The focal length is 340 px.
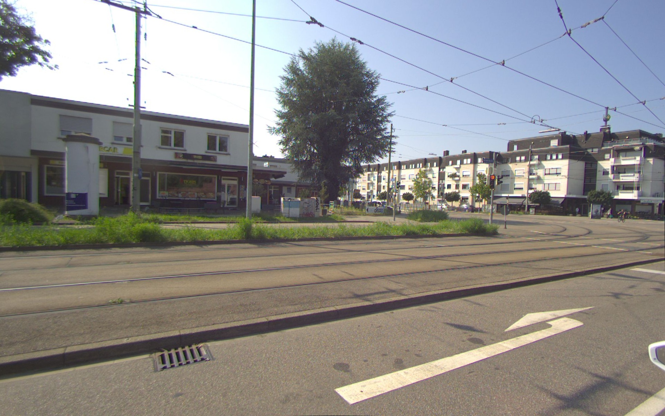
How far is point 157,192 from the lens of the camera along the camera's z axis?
2675 cm

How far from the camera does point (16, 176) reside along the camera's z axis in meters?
22.8

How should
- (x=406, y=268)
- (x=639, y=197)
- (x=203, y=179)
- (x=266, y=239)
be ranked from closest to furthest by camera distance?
(x=406, y=268), (x=266, y=239), (x=203, y=179), (x=639, y=197)

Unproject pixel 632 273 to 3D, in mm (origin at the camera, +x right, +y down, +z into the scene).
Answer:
(7159, 1445, 8200)

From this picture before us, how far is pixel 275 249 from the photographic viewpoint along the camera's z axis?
9.53 metres

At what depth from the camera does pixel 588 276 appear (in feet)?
24.9

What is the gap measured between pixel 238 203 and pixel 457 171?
2469 inches

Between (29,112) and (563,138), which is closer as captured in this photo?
(29,112)

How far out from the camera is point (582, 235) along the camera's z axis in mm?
17799

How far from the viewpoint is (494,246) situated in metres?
12.0

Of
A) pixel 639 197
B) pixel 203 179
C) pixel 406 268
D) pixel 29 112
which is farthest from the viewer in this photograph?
pixel 639 197

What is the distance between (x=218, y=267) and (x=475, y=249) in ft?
25.8

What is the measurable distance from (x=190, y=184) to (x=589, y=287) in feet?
106

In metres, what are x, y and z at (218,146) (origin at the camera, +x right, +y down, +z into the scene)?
(-10.58, -5.60, 31.01)

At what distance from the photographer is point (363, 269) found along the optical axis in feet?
24.7

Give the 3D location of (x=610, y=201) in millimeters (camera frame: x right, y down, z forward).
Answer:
(50157, -1560, 62221)

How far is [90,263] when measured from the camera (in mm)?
6915

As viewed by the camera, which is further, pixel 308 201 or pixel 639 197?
pixel 639 197

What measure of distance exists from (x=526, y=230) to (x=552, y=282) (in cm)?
1398

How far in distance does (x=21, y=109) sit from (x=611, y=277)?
29.6 meters

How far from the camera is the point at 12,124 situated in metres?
20.8

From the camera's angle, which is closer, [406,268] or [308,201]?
[406,268]

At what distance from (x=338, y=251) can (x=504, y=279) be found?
430 cm
